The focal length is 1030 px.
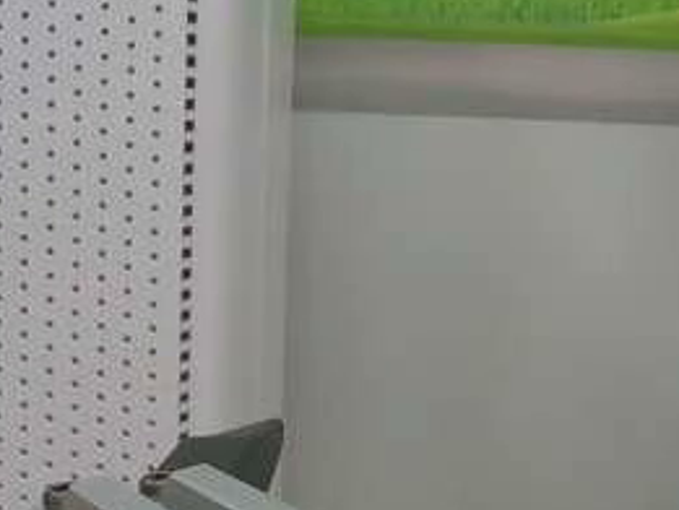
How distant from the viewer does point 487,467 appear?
3.978 ft

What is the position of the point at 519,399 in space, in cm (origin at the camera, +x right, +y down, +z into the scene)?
(21.1, 16.9, 119.6)

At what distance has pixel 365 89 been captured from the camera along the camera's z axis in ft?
3.81

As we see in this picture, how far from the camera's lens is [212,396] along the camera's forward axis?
27.71 inches

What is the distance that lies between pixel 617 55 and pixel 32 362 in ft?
2.38

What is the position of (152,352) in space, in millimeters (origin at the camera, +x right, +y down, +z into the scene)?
(-120, 62, 691)

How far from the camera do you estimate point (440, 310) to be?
1191 mm

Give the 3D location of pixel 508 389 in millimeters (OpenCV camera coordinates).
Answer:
(199, 156, 1195)

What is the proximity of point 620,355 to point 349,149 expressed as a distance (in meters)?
0.39

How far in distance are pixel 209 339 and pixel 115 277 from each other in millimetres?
72

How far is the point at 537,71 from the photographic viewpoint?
1.14 meters

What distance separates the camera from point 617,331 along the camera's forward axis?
1169 millimetres

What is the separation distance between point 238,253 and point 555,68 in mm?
563

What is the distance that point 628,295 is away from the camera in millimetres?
1161

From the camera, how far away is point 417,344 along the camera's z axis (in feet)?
3.94

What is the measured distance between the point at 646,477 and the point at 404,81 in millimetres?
544

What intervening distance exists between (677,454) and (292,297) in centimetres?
48.7

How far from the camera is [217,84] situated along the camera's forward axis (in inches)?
26.46
